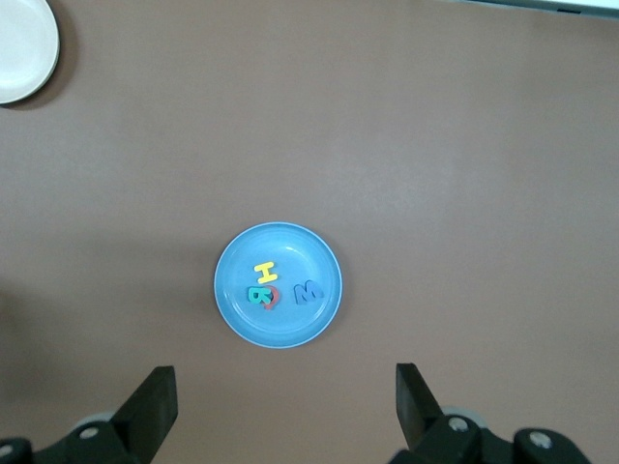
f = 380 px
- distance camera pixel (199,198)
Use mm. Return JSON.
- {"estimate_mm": 595}
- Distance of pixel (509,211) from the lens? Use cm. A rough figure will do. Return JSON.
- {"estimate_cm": 59}
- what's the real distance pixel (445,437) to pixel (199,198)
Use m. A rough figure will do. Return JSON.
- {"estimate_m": 0.55}
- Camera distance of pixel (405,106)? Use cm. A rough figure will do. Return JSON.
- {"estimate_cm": 58}
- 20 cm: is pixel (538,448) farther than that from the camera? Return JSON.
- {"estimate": false}
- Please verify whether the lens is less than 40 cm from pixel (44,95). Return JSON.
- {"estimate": false}
